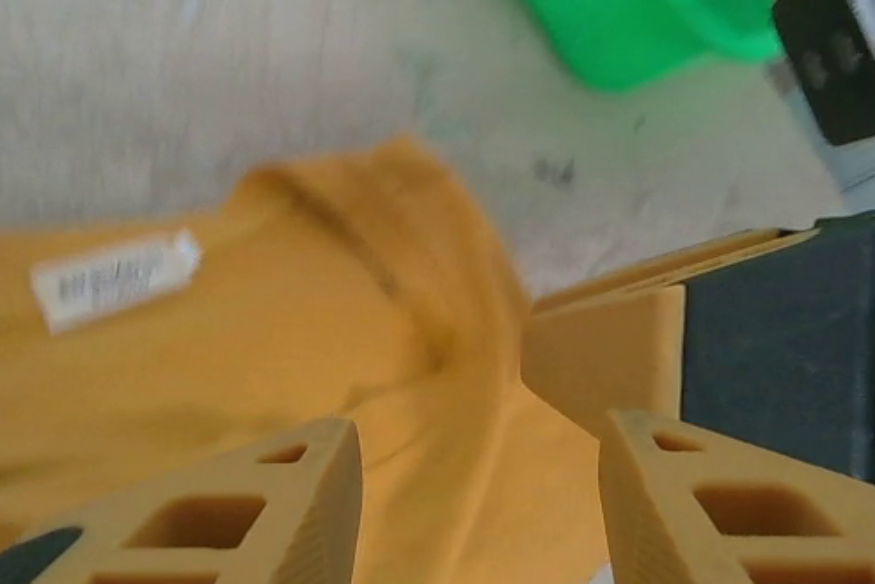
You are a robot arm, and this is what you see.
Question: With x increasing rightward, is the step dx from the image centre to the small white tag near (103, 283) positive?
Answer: No

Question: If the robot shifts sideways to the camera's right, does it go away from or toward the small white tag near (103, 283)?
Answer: Away from

